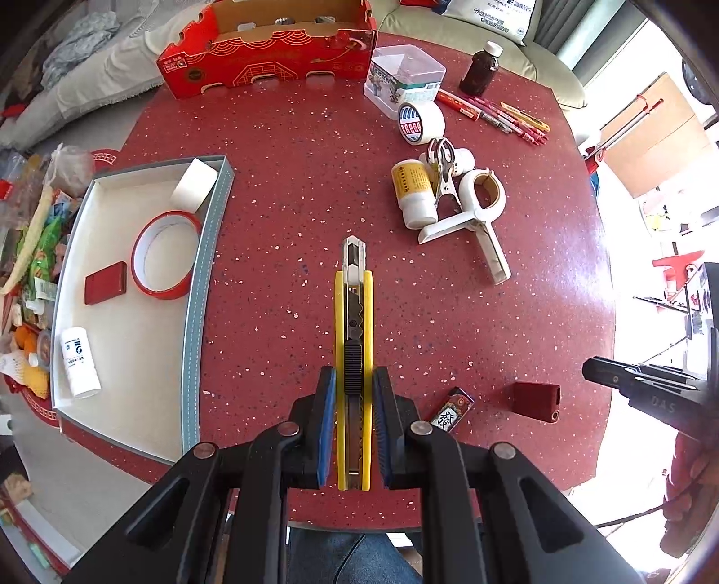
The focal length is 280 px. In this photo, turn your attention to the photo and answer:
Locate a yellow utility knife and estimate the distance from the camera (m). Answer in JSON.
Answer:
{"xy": [354, 293], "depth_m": 0.123}

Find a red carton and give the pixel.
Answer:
(270, 64)

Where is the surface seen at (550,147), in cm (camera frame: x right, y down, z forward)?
(33.2, -26.7, 31.6)

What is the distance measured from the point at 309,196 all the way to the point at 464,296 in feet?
0.599

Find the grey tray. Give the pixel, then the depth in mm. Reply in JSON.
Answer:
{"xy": [197, 314], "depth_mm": 214}

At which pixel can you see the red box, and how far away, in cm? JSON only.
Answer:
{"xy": [537, 401], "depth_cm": 20.3}

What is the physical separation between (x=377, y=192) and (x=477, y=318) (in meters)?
0.163

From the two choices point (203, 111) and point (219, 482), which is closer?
point (219, 482)

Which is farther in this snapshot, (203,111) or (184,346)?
(203,111)

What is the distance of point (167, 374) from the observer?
211mm

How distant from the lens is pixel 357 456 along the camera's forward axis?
0.120m

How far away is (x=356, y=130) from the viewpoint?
27.6 cm

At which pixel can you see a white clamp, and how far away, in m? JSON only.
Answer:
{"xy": [476, 215], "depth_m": 0.244}

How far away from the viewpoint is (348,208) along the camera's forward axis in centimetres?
25.8

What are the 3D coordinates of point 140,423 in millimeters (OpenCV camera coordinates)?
(-215, 119, 199)

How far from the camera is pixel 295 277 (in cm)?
24.3

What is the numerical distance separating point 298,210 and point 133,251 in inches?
6.89

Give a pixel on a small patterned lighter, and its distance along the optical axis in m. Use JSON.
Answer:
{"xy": [450, 413], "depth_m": 0.227}

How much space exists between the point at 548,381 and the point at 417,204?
0.247 meters

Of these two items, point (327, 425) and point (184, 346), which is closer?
point (327, 425)

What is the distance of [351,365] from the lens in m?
0.120

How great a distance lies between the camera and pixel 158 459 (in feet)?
0.645

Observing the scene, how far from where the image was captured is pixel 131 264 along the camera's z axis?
0.203m
